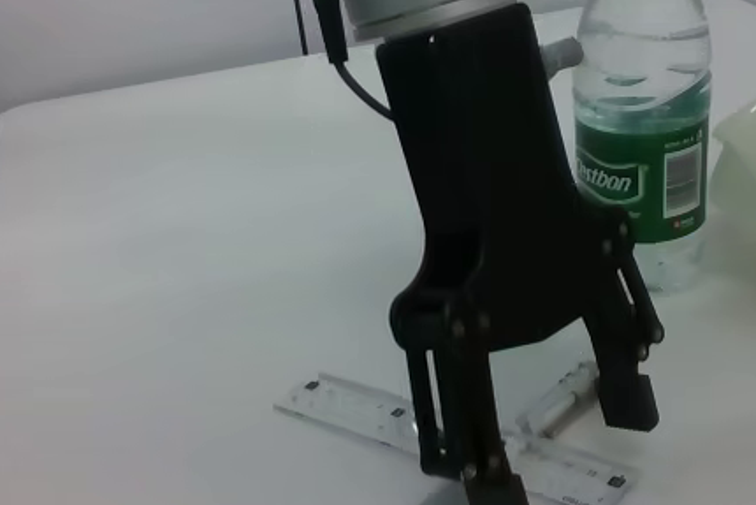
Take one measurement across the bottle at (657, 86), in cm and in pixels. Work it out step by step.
Actual span ~ 5.6 cm
Endpoints: (575, 86), (709, 86)
Span in pixels = 709 - 575 = 134 px
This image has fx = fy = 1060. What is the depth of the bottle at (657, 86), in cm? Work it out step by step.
Distance = focal length * actual span / span in pixels = 1060 * 5.6 / 134 = 44.3 cm
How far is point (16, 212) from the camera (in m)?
0.629
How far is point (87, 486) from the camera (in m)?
0.405
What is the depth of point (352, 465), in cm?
40.3
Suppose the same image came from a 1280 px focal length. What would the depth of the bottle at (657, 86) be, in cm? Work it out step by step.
Distance = focal length * actual span / span in pixels = 1280 * 5.6 / 134 = 53.5 cm
